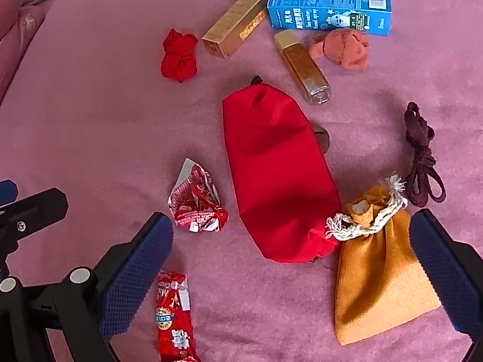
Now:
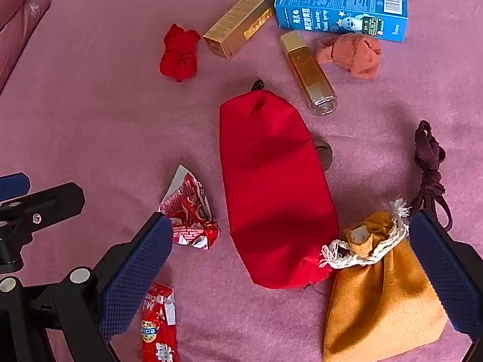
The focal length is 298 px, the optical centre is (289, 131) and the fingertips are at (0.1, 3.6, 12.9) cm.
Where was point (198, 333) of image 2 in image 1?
[213, 318]
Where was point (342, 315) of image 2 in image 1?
[351, 285]
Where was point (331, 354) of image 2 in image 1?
[343, 324]
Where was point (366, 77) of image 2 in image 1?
[356, 68]
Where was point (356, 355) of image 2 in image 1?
[367, 324]
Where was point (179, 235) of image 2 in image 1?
[191, 220]
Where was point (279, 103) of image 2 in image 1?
[278, 94]
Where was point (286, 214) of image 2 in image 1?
[290, 194]
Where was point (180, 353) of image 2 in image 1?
[195, 339]
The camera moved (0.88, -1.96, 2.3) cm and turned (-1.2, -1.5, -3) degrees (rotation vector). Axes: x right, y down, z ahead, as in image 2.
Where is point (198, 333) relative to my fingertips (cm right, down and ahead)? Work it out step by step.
Same point in image 1: (213, 318)
Lens distortion: too large to triangulate
Depth by eye ≈ 22.5 cm
Right of the camera ≈ -8.7 cm
Down from the camera ≈ 19.3 cm
Offset = (right, down, depth) - fingertips = (-8.7, 19.3, 22.5) - (0.1, 3.6, 12.9) = (-8.8, 15.7, 9.6) cm
Between the fingers? no
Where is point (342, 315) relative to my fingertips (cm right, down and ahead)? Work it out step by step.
Same point in image 1: (351, 285)
Lens distortion: too large to triangulate
Depth by eye ≈ 20.6 cm
Right of the camera ≈ 4.3 cm
Down from the camera ≈ 15.0 cm
Offset = (right, down, depth) - fingertips = (4.3, 15.0, 20.6) - (0.1, 3.6, 12.9) = (4.2, 11.4, 7.7) cm
Between the fingers? no
